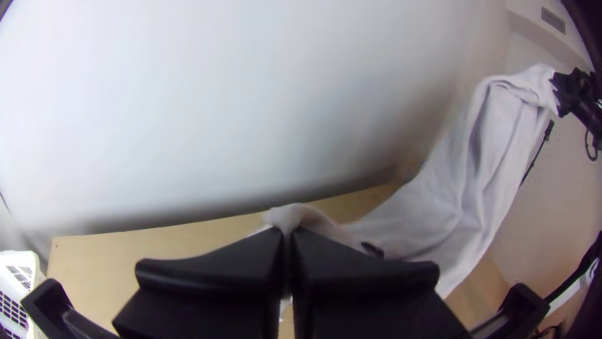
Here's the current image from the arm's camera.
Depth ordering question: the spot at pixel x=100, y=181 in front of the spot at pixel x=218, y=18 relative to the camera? no
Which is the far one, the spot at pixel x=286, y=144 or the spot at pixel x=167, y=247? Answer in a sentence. Out of the spot at pixel x=286, y=144 and the spot at pixel x=167, y=247, the one further from the camera is the spot at pixel x=286, y=144.
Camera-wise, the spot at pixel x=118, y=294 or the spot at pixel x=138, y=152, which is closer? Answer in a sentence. In the comparison between the spot at pixel x=118, y=294 and the spot at pixel x=138, y=152, the closer to the camera is the spot at pixel x=118, y=294.
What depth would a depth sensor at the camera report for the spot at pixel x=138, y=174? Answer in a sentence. The spot at pixel x=138, y=174 appears at a camera distance of 43.0cm.
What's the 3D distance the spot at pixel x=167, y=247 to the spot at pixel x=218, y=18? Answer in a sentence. The direct distance between the spot at pixel x=167, y=247 and the spot at pixel x=218, y=18 works out to 45.5cm.
